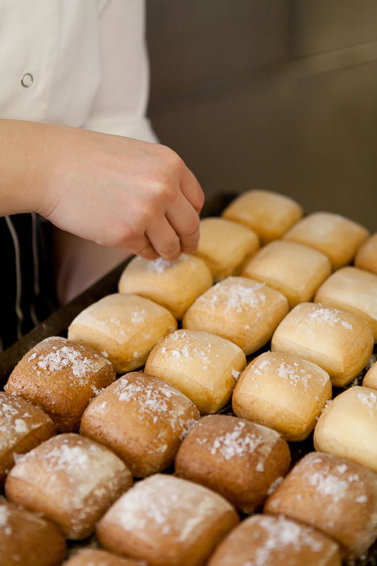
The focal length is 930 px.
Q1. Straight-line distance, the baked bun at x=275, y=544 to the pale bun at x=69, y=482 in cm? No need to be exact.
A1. 13 cm

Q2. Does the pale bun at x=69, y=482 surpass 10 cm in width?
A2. no

